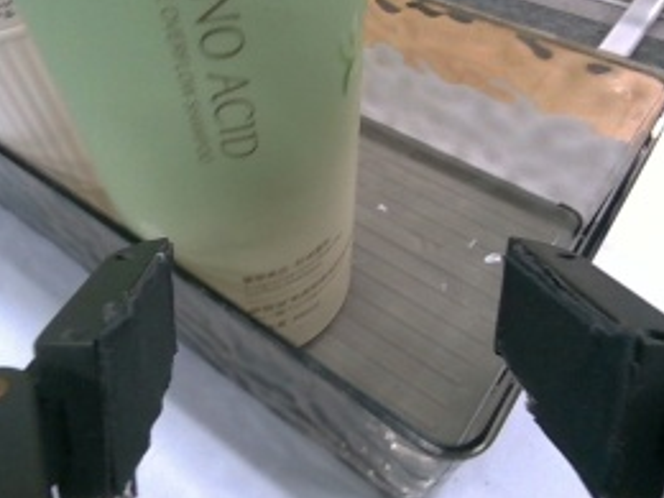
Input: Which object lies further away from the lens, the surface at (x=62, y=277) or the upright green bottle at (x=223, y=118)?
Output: Depth comparison of the surface at (x=62, y=277) and the upright green bottle at (x=223, y=118): the farther is the surface at (x=62, y=277).
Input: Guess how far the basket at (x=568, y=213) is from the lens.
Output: Looking through the camera, the basket at (x=568, y=213) is about 252 millimeters away.
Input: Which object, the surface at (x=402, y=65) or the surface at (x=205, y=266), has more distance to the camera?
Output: Of the surface at (x=402, y=65) and the surface at (x=205, y=266), the more remote from the camera is the surface at (x=402, y=65).
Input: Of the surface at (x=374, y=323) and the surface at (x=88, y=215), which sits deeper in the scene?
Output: Of the two, the surface at (x=374, y=323) and the surface at (x=88, y=215), the farther is the surface at (x=374, y=323).
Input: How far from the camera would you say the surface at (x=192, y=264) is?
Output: The surface at (x=192, y=264) sits 152 millimeters from the camera.
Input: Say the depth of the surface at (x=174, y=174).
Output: The distance from the camera to the surface at (x=174, y=174) is 123 millimeters.
